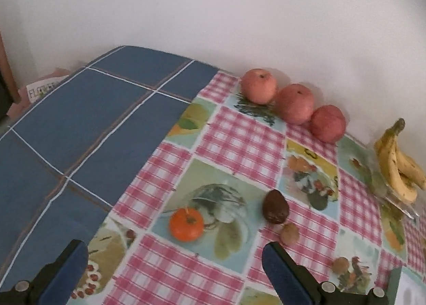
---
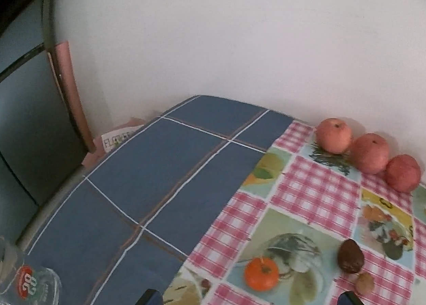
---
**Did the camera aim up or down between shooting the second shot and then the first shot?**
down

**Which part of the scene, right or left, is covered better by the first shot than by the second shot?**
right

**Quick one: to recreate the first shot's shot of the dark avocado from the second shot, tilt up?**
no

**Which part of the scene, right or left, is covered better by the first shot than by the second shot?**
right

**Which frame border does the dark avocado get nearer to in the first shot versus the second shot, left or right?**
left

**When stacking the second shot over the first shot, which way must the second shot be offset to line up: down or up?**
up

